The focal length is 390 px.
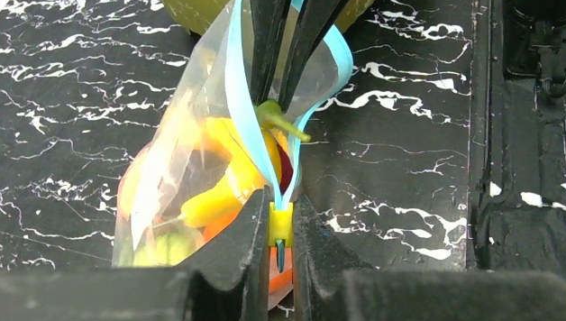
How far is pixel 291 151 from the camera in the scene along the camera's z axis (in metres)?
0.169

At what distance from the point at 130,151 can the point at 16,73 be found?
0.252 metres

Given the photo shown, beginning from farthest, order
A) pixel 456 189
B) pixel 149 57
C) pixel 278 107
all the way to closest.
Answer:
pixel 149 57
pixel 456 189
pixel 278 107

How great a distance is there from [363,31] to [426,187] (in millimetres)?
209

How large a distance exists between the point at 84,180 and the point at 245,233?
1.224 feet

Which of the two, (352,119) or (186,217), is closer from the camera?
(186,217)

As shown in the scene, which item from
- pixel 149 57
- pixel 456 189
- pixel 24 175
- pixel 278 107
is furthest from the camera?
pixel 149 57

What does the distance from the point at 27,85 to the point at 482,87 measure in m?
0.554

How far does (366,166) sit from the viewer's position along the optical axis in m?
0.364

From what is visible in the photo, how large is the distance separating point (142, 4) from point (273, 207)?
0.531 meters

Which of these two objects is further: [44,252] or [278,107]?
[44,252]

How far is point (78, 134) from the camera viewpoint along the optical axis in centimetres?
45.0

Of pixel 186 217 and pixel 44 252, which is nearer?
pixel 186 217

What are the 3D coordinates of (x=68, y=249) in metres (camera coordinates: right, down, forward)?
(-0.206, 0.086, 0.376)

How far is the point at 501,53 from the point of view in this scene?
1.323 ft

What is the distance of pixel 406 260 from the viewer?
31.5 cm

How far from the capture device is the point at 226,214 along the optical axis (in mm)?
182

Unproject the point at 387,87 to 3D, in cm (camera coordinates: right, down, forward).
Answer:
(10.9, -7.7, 40.5)

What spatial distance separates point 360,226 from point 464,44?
238mm

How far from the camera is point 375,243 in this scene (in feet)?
1.071

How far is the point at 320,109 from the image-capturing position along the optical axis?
405 mm

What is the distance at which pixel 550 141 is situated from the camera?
34.5 cm

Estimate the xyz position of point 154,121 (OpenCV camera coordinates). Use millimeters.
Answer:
(-144, -44, 439)
